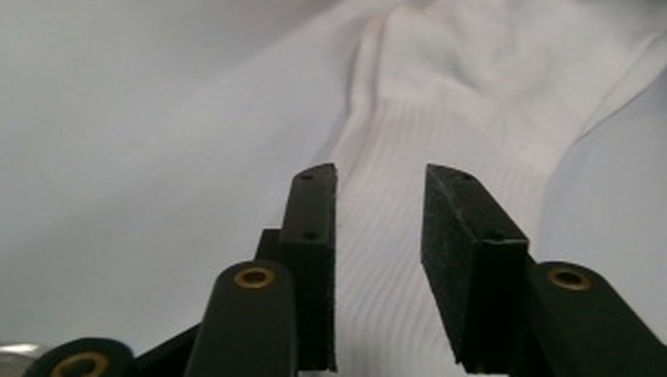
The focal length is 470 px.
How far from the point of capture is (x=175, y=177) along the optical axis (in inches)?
5.52

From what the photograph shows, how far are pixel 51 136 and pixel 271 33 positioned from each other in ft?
0.263

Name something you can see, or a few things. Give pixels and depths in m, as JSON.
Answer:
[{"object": "sock", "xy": [480, 77], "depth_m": 0.201}]

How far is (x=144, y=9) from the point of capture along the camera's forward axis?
157 mm

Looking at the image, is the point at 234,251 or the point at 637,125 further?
the point at 637,125

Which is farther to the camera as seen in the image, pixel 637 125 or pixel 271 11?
pixel 637 125

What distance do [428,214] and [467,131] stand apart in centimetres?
9.3

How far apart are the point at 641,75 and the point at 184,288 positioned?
0.246 m

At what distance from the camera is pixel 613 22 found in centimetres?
24.2

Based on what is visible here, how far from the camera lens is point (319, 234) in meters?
0.079

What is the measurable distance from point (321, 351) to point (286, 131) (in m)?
0.093

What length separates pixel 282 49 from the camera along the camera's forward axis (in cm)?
17.0

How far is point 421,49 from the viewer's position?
0.195 metres

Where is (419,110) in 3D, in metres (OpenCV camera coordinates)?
(0.033, -0.030, 0.183)

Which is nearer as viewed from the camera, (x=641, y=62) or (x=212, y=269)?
(x=212, y=269)

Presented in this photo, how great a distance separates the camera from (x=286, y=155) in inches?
6.13

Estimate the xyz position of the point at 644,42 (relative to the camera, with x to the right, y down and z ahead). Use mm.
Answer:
(165, -78, 252)

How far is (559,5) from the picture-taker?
0.229m
